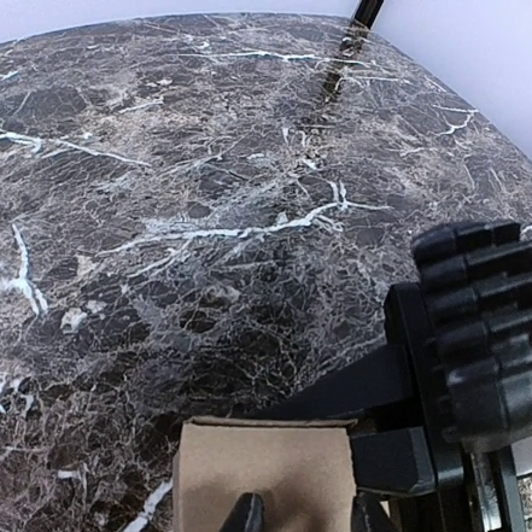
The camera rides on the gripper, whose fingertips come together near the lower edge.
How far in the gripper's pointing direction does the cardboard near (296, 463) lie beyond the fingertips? Around 18 millimeters forward.
